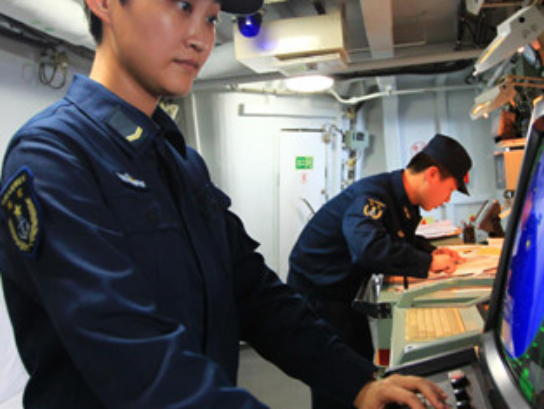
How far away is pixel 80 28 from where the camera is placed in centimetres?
325

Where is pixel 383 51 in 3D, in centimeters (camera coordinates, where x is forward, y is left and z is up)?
(459, -103, 141)

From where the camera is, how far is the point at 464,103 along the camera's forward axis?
7.11m

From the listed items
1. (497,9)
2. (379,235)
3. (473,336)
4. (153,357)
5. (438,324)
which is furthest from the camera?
(497,9)

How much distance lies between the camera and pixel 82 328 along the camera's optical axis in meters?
0.69

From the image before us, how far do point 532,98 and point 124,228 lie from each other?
441 centimetres

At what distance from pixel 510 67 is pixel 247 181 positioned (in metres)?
3.09

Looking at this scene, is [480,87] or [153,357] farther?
[480,87]

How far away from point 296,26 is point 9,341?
9.24ft

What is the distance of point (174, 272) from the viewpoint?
2.90 ft

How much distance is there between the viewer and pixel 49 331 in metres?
0.85

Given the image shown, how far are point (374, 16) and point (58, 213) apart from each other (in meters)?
3.30

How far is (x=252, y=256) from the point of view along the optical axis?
1.19m

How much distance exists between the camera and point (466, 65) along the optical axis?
18.9 feet

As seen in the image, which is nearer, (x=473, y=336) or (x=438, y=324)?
(x=473, y=336)

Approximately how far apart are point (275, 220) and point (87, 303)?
215 inches

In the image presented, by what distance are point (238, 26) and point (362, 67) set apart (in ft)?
6.69

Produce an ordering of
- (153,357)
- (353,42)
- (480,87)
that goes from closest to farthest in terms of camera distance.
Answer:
1. (153,357)
2. (353,42)
3. (480,87)

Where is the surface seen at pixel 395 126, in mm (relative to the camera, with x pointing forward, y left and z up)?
(7199, -1803, 1134)

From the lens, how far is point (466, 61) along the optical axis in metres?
5.77

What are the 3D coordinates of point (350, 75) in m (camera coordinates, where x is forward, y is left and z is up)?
(6.03, -0.96, 1.55)

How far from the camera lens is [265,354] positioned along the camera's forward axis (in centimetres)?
115

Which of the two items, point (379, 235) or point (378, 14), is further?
point (378, 14)
